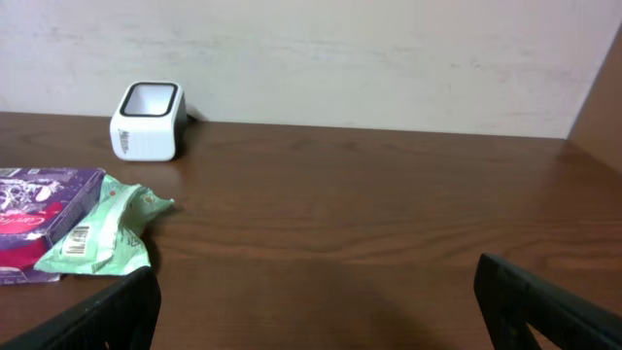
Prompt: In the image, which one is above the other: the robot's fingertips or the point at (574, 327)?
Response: the robot's fingertips

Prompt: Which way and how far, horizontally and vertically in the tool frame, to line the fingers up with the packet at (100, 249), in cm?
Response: 17.9 cm left / 9.9 cm down

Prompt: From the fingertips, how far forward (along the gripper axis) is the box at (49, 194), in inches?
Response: 7.3 in

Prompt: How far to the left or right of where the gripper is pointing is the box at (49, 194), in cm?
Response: 24.4 cm left

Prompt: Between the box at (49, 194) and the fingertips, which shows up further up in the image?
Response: the box at (49, 194)

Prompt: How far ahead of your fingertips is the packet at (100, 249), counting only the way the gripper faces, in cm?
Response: 14.4 cm

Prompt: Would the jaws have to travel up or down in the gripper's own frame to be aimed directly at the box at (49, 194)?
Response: down

